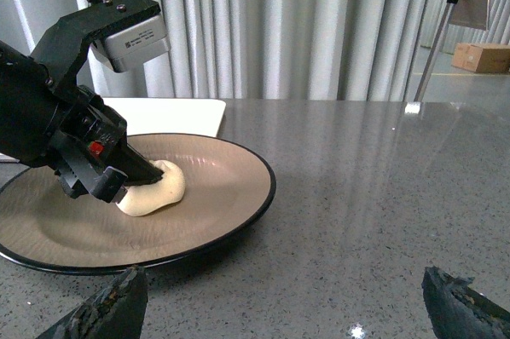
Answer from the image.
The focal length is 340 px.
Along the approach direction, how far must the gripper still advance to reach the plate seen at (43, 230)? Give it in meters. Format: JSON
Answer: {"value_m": 0.12}
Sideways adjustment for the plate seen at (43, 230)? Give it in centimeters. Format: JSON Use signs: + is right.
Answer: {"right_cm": -16}
